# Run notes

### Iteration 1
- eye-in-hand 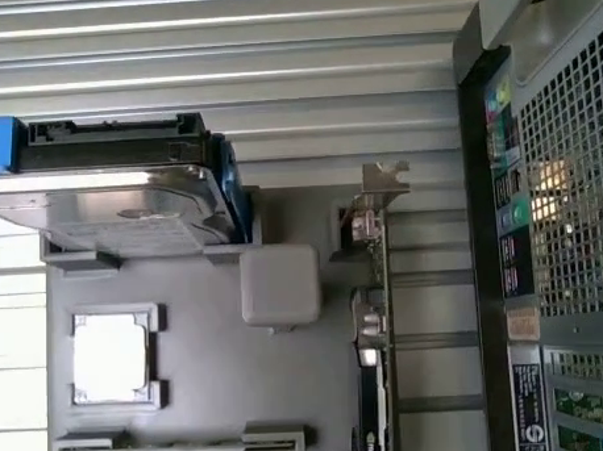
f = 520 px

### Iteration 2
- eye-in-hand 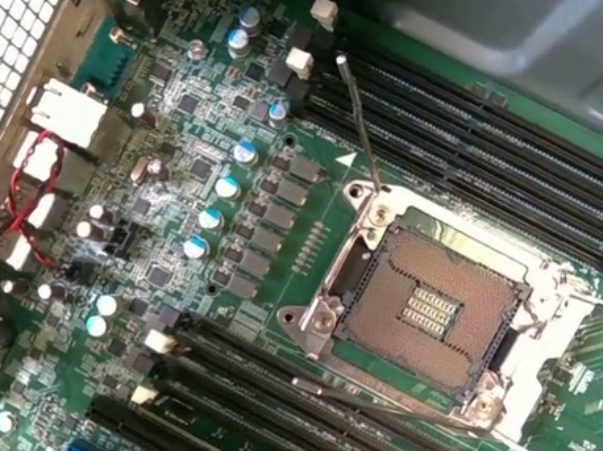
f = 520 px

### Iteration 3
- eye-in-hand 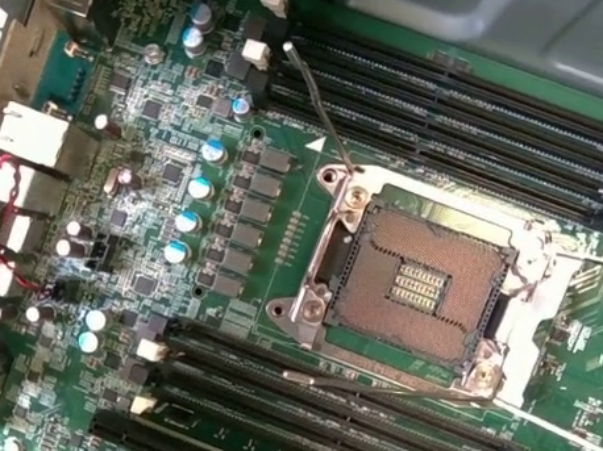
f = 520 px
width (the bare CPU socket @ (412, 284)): 5.8 centimeters
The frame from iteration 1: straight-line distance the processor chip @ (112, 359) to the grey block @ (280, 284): 16.4 centimeters
